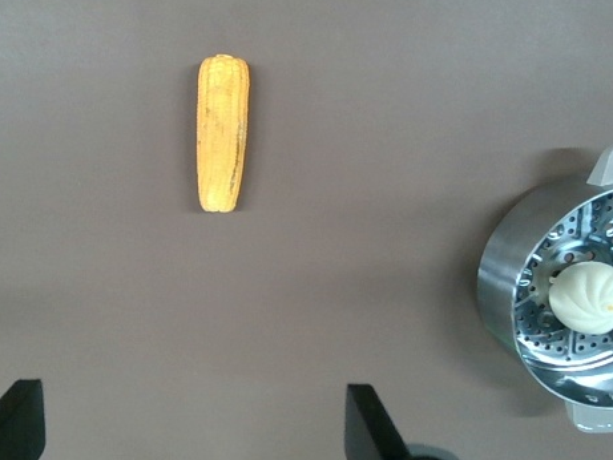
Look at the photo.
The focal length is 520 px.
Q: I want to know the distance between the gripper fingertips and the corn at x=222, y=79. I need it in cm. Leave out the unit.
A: 37.3
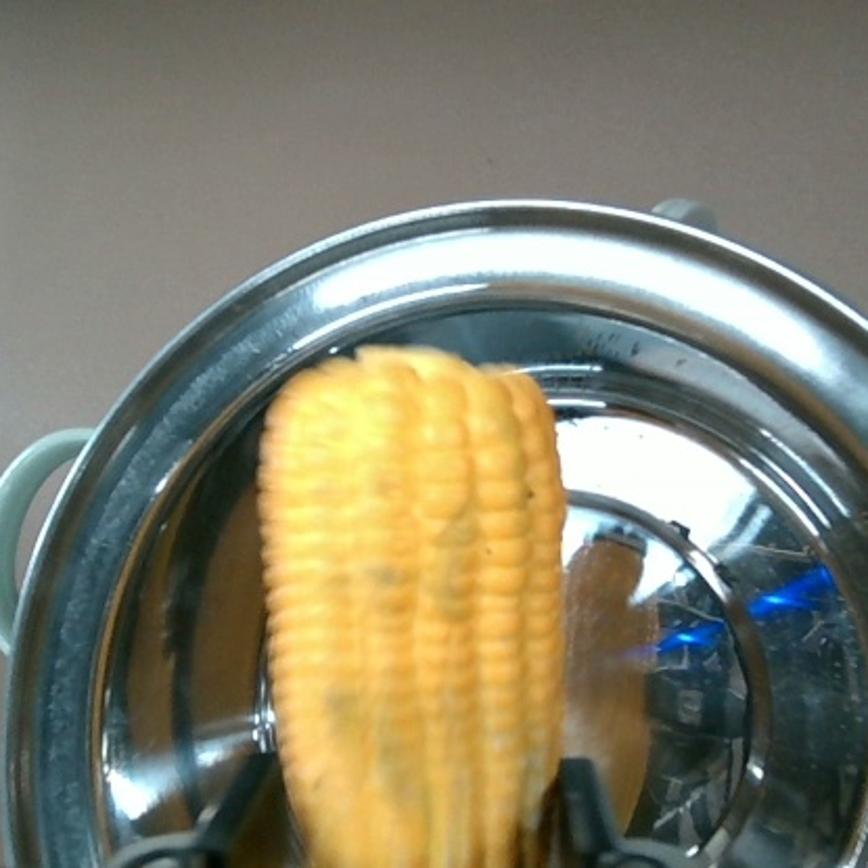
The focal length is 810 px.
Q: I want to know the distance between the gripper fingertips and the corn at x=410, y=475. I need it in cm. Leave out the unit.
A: 6.8
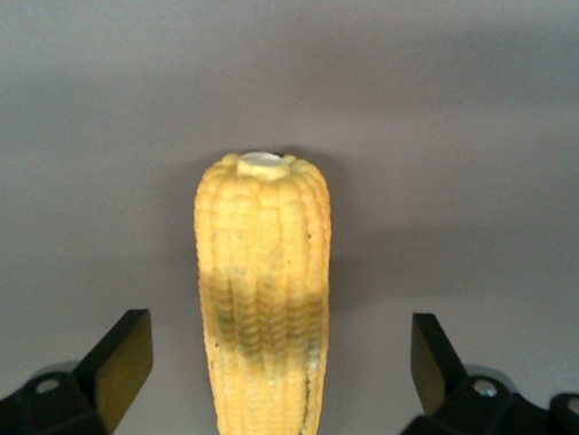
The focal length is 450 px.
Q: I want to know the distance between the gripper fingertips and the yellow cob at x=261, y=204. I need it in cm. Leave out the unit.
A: 5.1
